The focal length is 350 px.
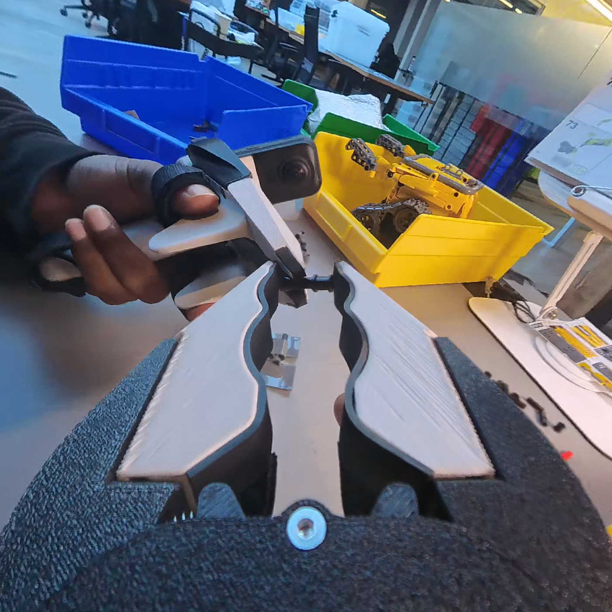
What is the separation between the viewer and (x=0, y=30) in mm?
2842

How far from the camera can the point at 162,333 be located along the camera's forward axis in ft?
0.839

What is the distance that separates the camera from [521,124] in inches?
165.92

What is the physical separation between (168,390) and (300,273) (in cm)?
7.7

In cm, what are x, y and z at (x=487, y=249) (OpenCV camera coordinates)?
(22.9, -7.1, 44.3)

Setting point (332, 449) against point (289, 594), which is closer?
point (289, 594)

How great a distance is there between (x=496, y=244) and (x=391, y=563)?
469 mm

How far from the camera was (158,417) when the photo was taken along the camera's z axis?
73 millimetres

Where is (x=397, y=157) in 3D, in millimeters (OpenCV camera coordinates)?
(135, -221, 519)

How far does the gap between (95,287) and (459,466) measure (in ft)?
0.656

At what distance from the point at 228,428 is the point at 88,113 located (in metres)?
0.498

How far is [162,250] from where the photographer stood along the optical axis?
158mm

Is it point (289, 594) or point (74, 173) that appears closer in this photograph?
point (289, 594)

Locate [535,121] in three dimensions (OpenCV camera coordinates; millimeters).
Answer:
(2659, -2146, 4038)

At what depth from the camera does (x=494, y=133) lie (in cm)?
456.5

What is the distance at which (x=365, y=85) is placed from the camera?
353.5 centimetres

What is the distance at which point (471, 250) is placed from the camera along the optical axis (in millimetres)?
429

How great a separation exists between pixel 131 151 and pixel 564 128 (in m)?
0.513

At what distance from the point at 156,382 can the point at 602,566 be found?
0.085 meters

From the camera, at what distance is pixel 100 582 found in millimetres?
47
